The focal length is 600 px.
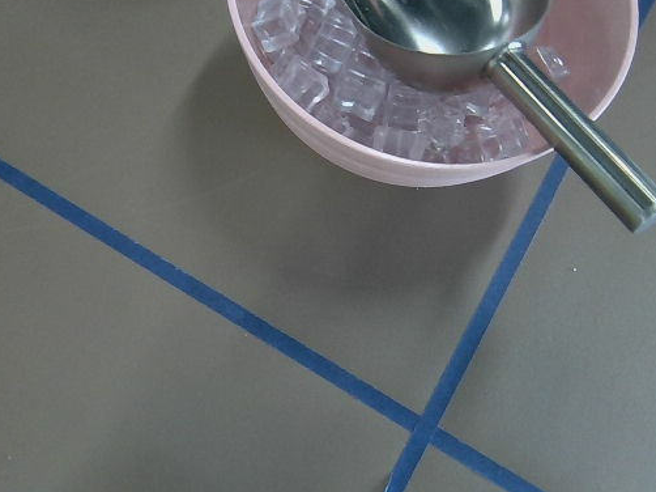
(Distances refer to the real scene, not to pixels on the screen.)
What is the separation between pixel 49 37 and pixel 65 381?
8.18 inches

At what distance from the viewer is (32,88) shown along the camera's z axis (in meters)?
0.353

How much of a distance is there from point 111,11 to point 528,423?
346 millimetres

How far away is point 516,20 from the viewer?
0.277 m

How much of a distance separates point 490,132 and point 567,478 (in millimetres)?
188

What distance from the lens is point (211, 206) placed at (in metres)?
0.346

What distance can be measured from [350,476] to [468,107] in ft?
0.660

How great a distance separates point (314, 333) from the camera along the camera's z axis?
335 millimetres

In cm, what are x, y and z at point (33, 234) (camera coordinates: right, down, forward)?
(-16.5, -0.6, 33.2)

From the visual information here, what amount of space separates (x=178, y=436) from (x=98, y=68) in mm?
221

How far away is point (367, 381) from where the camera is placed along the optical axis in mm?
331

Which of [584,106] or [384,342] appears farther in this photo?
[384,342]

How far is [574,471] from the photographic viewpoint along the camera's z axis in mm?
331

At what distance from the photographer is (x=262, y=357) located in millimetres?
328

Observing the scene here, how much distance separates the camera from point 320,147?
0.292 m

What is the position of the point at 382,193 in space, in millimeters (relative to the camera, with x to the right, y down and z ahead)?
(32, -31, 359)

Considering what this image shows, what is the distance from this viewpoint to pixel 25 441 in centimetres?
30.6

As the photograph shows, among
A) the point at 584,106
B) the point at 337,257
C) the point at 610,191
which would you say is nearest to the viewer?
the point at 610,191

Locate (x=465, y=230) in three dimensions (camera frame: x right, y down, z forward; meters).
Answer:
(0.081, -0.009, 0.358)

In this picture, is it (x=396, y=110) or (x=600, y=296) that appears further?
(x=600, y=296)

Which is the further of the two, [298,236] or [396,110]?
[298,236]

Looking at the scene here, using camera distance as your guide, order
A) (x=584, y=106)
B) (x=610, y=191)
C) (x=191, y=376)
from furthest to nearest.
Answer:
(x=191, y=376) → (x=584, y=106) → (x=610, y=191)

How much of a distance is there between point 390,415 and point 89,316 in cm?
17.2
